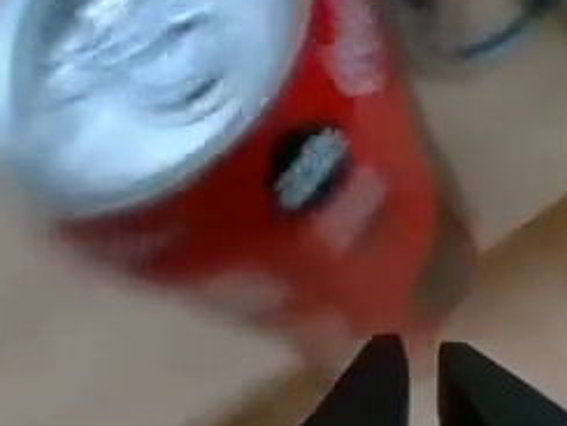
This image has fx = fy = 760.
[request] distance camera pixel [300, 38]
[reply] 10.4 centimetres.
[request] Pixel [352, 394] closer than pixel [238, 178]? Return a boolean.
[reply] True
[request] Is pixel [254, 336] or pixel [142, 108] the nearer one?
[reply] Pixel [142, 108].
[request] camera to pixel [428, 54] distance pls
[reply] 21.7 centimetres.
[request] For this image, determine the depth of pixel [94, 348].
[reply] 24.9 centimetres.
